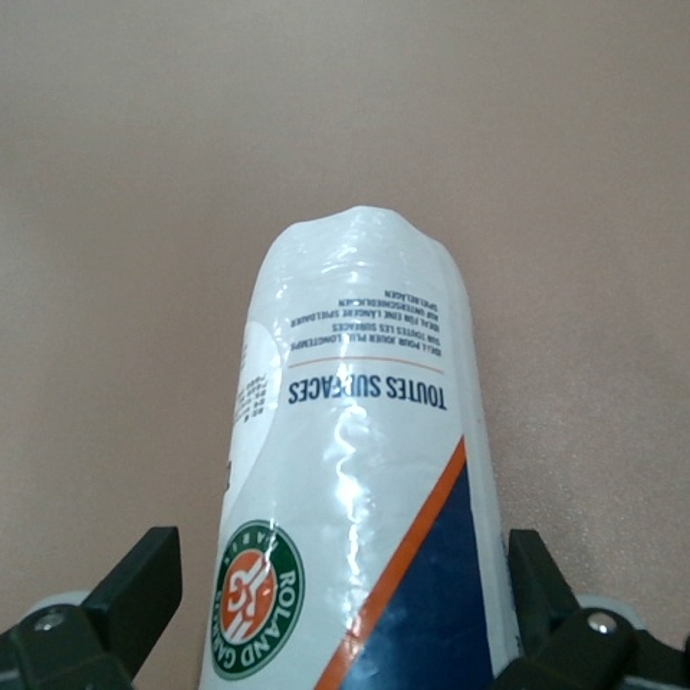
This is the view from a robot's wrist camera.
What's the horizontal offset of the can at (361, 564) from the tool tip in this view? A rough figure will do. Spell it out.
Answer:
right seven millimetres
